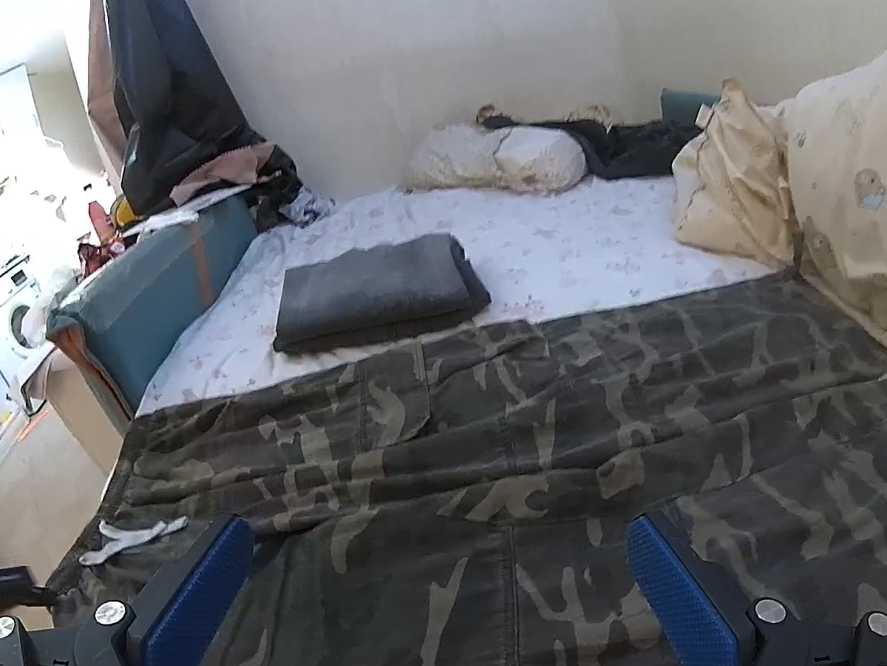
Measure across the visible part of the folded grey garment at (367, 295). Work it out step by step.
Physical span ≈ 27.6 cm
Opposite edges: (278, 314), (476, 274)
Span in pixels = sqrt((476 - 278)^2 + (314 - 274)^2) = 202 px
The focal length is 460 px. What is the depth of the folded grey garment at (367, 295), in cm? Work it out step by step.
Depth = focal length * physical span / span in pixels = 460 * 27.6 / 202 = 62.9 cm
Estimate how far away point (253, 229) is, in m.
1.246
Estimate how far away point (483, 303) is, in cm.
58.9
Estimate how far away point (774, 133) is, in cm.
47.8
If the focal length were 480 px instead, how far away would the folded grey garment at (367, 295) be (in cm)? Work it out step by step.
Depth = focal length * physical span / span in pixels = 480 * 27.6 / 202 = 65.6 cm
